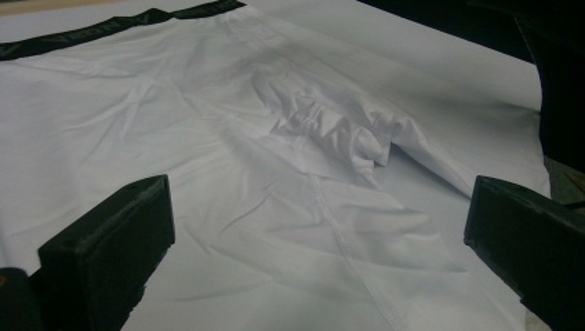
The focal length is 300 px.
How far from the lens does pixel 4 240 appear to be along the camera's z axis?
0.145m

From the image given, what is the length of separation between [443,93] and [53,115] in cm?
37.6

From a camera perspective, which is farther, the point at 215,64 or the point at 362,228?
the point at 215,64

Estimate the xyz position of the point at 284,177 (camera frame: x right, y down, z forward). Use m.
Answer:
(-0.005, 0.008, 0.207)

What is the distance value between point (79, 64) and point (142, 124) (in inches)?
4.11

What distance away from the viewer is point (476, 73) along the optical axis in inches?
16.15

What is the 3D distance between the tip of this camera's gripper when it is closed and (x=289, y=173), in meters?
0.097

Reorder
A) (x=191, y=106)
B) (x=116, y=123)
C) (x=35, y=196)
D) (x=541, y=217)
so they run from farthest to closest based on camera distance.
(x=191, y=106), (x=116, y=123), (x=35, y=196), (x=541, y=217)

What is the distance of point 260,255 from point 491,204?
119mm

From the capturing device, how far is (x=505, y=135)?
0.998 feet

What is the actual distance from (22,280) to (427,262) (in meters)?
0.177

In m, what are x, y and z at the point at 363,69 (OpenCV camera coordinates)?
(0.084, -0.114, 0.354)

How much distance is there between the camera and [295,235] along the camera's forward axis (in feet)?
0.579

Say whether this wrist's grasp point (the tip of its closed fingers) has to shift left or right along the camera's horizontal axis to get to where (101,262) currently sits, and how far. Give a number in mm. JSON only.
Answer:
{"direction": "left", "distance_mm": 45}

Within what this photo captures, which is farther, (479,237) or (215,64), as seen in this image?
(215,64)

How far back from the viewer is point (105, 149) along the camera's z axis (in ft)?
0.649

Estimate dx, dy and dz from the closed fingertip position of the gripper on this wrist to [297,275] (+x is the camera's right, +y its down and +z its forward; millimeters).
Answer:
(-7, 51, 46)

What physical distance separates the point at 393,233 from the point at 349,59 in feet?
0.841

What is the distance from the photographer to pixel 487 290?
0.175m

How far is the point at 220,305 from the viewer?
0.467ft

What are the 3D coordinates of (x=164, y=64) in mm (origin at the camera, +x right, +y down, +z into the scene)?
(-123, -98, 286)

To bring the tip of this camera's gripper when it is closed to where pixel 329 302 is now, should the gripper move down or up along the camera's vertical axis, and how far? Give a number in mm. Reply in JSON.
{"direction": "down", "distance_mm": 62}

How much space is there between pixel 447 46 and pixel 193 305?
0.508 m

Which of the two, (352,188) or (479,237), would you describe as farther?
(352,188)

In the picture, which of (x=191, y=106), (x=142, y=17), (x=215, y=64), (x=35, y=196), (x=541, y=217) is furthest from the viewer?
(x=142, y=17)

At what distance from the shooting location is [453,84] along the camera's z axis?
0.370 metres

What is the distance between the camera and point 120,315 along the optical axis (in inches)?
2.38
